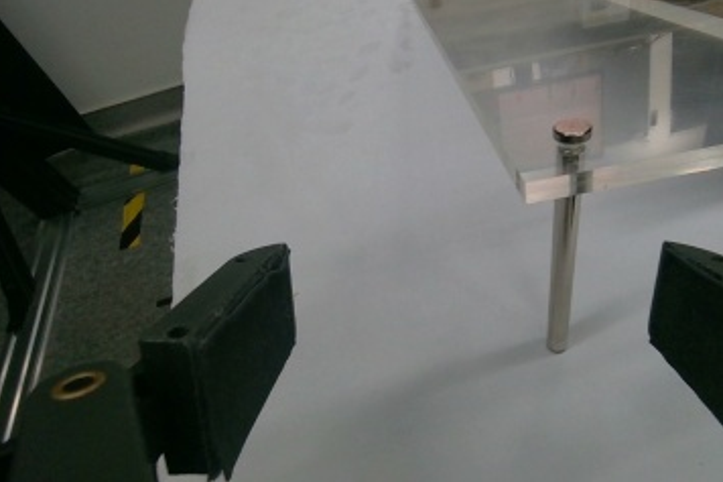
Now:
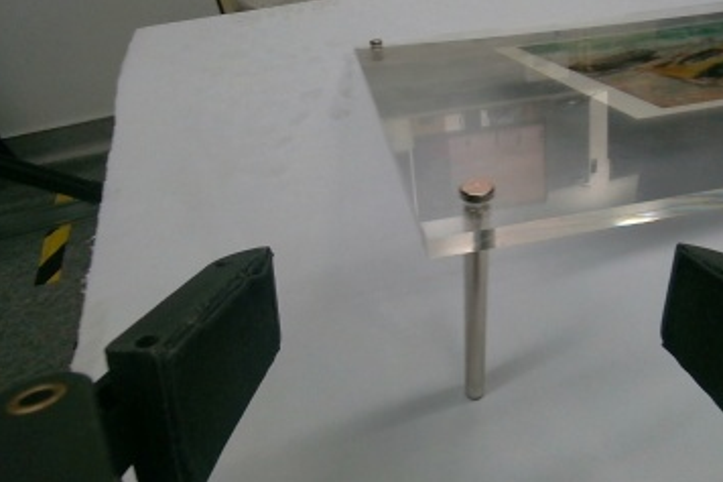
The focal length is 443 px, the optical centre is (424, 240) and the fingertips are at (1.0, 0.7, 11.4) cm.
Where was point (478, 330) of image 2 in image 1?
[565, 280]
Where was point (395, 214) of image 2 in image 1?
[464, 167]
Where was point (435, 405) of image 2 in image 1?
[515, 358]
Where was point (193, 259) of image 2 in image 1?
[268, 216]
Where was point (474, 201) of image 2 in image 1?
[570, 142]
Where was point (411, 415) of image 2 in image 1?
[492, 368]
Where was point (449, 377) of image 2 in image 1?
[530, 330]
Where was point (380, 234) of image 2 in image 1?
[451, 188]
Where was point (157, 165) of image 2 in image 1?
[227, 128]
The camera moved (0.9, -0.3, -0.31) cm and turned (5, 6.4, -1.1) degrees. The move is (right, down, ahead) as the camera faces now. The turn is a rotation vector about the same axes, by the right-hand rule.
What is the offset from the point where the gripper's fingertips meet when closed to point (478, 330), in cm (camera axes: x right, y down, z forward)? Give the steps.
Match in image 1: (565, 280)
Lens distortion: small
Without the rotation = (565, 280) rotated by (-5, -6.4, 1.1) degrees = (512, 320)
Shift in x = 512 - 478 = 34 px
Pixels from centre = 512 - 424 = 88 px
Depth = (focal length · move right - pixels from centre · move ahead) / shift = (443 · 0.9 - 88 · (-0.31)) / 34 = (398.7 - (-27.28)) / 34 = 425.98 / 34 = 12.5 cm
Right of the camera = (x - centre x) · depth / focal length = (478 - 424) · 12.5 / 443 = 1.5 cm
Down from the camera = (y - centre y) · depth / focal length = (330 - 240) · 12.5 / 443 = 2.5 cm
Offset = (right, down, depth) - fingertips = (1.5, 2.5, 12.5) - (1.0, 0.7, 11.4) = (0.5, 1.8, 1.1) cm
Between the fingers? no
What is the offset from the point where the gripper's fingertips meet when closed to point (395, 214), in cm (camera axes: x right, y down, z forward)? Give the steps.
Match in image 1: (464, 167)
Lens distortion: small
Without the rotation = (464, 167) rotated by (-5, -6.4, 1.1) degrees = (415, 207)
Shift in x = 415 - 395 = 20 px
Pixels from centre = 415 - 424 = -9 px
Depth = (focal length · move right - pixels from centre · move ahead) / shift = (443 · 0.9 - (-9) · (-0.31)) / 20 = (398.7 - 2.79) / 20 = 395.91 / 20 = 19.8 cm
Right of the camera = (x - centre x) · depth / focal length = (395 - 424) · 19.8 / 443 = -1.3 cm
Down from the camera = (y - centre y) · depth / focal length = (214 - 240) · 19.8 / 443 = -1.2 cm
Offset = (right, down, depth) - fingertips = (-1.3, -1.2, 19.8) - (1.0, 0.7, 11.4) = (-2.3, -1.9, 8.4) cm
Between the fingers? no
